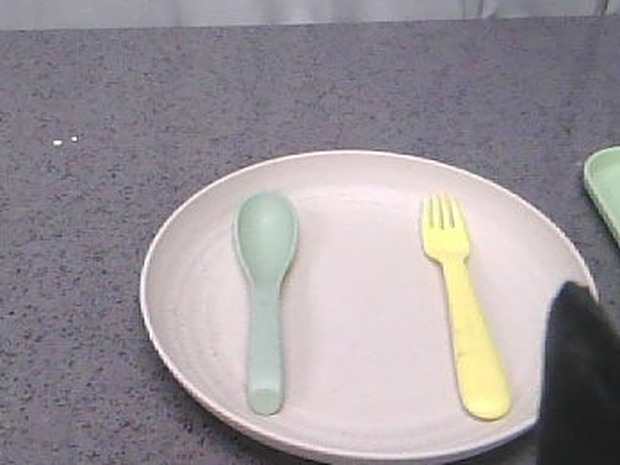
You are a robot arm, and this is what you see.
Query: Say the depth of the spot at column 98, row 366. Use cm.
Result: 43.1 cm
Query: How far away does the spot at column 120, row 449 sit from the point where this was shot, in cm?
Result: 39.2 cm
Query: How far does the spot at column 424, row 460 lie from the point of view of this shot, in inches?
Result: 14.3 in
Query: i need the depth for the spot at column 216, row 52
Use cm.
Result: 70.3 cm
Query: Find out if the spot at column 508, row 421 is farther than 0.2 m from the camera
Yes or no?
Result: yes
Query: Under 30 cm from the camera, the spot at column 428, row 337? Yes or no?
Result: no
